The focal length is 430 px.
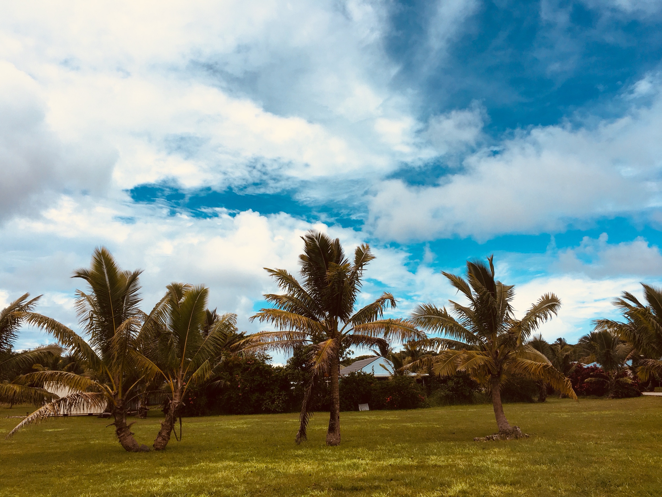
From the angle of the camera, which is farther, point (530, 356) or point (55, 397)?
point (530, 356)

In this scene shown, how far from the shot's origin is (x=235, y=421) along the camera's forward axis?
2686 centimetres

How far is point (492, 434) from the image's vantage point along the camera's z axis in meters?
16.1

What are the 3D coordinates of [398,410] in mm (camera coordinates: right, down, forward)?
(5305, 12739, 34156)

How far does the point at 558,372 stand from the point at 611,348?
3167 cm

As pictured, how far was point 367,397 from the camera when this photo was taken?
35.3 meters

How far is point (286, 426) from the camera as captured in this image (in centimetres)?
2233

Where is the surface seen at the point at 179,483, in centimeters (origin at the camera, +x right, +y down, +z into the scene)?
(-345, 537, 991)

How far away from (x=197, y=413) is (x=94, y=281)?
22.0 m

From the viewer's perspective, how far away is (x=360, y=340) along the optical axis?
1579 centimetres

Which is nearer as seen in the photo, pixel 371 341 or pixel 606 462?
pixel 606 462

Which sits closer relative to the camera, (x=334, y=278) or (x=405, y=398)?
(x=334, y=278)

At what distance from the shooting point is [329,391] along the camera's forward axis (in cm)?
3014

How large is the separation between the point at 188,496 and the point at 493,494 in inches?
238

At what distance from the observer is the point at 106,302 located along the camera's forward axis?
15.0 m

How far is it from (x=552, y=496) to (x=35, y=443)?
19586mm

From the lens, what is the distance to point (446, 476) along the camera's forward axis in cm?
977

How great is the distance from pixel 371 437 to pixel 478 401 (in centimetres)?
2582

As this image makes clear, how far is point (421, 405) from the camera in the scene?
36.1 meters

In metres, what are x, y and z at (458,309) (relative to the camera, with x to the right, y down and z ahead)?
(5.01, 2.38, 16.98)

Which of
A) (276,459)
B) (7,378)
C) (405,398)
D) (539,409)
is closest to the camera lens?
(276,459)

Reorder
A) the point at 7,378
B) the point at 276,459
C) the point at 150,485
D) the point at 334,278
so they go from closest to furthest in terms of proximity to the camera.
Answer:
the point at 150,485 → the point at 276,459 → the point at 334,278 → the point at 7,378

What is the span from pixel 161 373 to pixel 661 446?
16060mm
